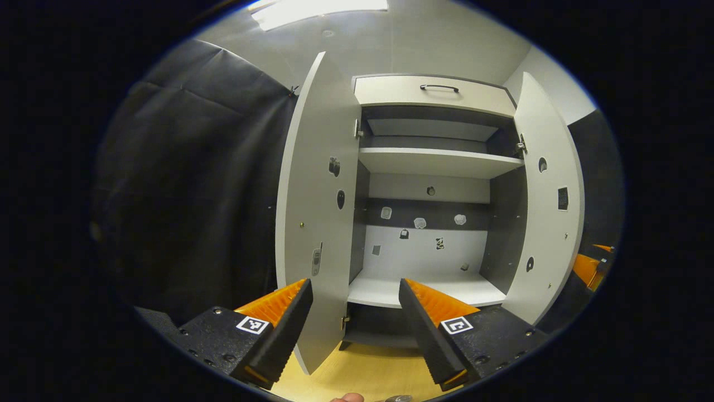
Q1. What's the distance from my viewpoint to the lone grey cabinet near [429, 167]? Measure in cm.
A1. 52.3 centimetres

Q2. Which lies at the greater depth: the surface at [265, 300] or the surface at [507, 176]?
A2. The surface at [507, 176]

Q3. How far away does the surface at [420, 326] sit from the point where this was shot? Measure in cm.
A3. 7.7 centimetres

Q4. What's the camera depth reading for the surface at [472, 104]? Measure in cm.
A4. 34.6 centimetres

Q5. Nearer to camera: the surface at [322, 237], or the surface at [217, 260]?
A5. The surface at [322, 237]

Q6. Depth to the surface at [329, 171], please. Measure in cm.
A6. 28.2 centimetres

